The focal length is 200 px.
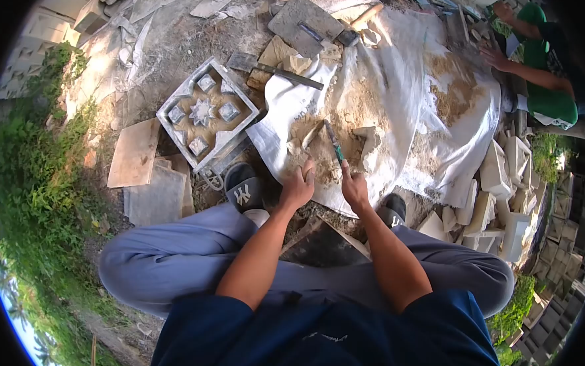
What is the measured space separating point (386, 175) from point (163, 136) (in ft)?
2.547

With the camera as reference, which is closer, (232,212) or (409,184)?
(232,212)

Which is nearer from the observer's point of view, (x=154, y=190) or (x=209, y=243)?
(x=209, y=243)

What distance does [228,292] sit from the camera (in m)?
0.294

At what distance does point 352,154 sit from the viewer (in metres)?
0.595

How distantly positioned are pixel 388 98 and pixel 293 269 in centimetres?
59.4

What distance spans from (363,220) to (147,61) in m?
0.967

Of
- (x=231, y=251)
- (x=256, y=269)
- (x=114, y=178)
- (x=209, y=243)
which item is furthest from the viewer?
(x=114, y=178)

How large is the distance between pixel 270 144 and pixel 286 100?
5.48 inches

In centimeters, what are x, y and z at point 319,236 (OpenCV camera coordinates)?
(7.1, 14.0, 52.2)

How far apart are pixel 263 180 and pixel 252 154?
86mm

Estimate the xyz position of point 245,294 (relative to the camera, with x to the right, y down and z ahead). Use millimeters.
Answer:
(-78, 184, 295)

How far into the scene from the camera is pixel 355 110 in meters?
0.595

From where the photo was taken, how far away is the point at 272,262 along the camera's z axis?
373mm

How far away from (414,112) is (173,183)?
0.808 meters

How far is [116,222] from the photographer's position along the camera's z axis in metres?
0.654

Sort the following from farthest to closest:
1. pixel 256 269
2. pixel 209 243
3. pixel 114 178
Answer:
pixel 114 178 → pixel 209 243 → pixel 256 269

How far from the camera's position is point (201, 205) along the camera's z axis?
654mm

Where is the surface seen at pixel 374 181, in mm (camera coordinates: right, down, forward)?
(257, -6, 608)

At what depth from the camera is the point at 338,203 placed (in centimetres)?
61.5

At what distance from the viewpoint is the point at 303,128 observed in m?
0.597

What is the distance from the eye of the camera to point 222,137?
1.581 ft

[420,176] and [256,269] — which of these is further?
[420,176]
